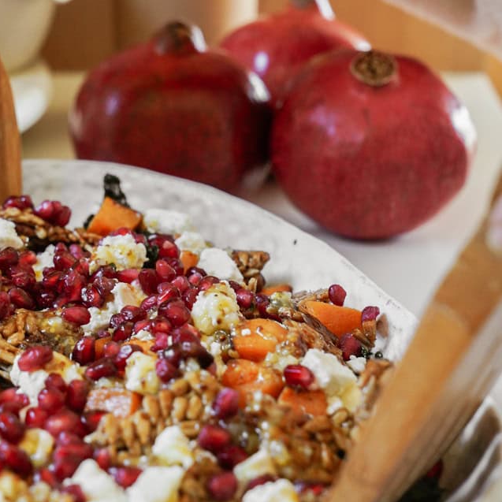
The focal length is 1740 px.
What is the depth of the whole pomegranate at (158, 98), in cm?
72.5
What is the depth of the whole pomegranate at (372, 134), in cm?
69.9
